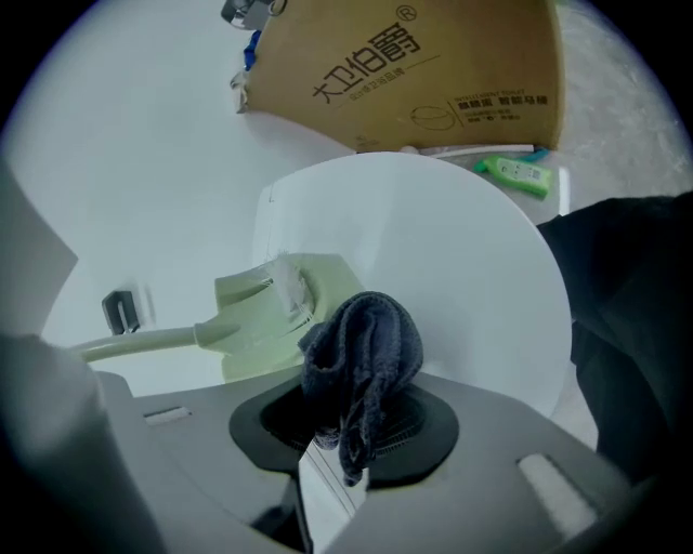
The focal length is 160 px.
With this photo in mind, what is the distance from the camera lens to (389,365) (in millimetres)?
73

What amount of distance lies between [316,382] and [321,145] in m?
0.835

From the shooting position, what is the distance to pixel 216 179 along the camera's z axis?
1.420ft

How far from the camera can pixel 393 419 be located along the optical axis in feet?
0.218

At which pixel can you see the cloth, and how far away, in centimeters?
(362, 352), 8.2 centimeters

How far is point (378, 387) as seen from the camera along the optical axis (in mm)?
67

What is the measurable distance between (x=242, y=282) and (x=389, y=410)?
0.469ft

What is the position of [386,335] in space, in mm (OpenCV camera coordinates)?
(22, 30, 85)

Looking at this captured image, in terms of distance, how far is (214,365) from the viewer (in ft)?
2.131

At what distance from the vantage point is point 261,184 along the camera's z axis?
0.534m

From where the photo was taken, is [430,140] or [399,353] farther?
[430,140]

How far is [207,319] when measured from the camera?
57.5 centimetres

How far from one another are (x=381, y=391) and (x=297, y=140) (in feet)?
2.676

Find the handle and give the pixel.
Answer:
[136, 344]

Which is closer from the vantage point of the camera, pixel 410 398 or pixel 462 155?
pixel 410 398

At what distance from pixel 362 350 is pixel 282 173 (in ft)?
2.363

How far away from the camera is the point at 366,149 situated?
641mm

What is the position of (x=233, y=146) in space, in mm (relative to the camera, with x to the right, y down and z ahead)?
(-407, -491, 418)

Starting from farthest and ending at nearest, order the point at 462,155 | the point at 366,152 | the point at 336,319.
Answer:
the point at 366,152 > the point at 462,155 > the point at 336,319
